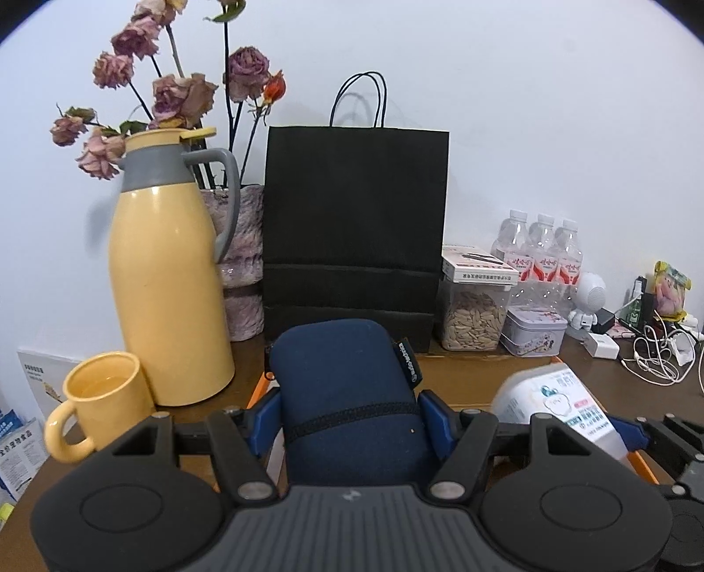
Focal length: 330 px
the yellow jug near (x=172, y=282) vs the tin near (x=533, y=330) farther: the tin
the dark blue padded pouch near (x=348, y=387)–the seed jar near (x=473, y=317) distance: 0.390 metres
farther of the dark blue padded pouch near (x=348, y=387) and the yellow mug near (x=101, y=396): the yellow mug
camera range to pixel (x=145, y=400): 0.288 metres
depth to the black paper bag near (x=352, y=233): 0.443 metres
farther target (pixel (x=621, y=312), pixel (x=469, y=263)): pixel (x=621, y=312)
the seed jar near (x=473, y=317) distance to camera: 0.478 metres
